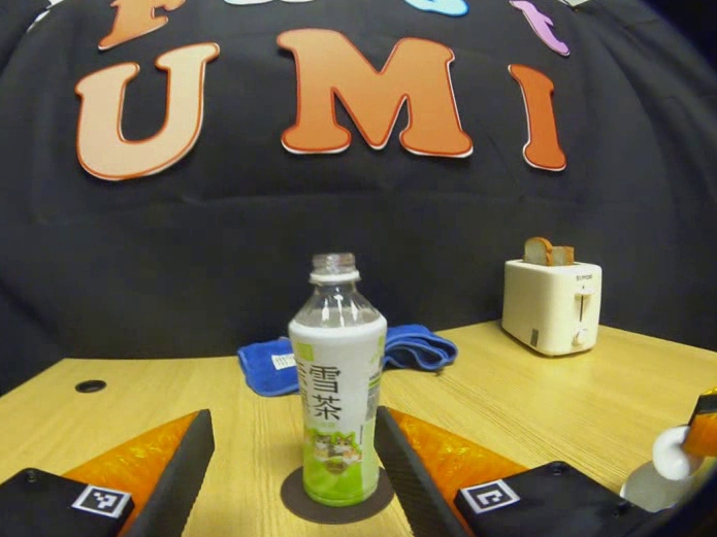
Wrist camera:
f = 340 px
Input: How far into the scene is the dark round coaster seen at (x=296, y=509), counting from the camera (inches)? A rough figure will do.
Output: 7 in
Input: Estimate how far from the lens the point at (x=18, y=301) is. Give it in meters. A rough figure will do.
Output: 0.38 m
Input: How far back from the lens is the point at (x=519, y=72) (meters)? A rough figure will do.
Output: 0.59 m
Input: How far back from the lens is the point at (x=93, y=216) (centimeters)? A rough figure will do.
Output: 42 cm
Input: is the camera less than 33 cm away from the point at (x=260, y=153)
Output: nope
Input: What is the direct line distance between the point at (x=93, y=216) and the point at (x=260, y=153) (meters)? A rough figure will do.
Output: 0.32 m
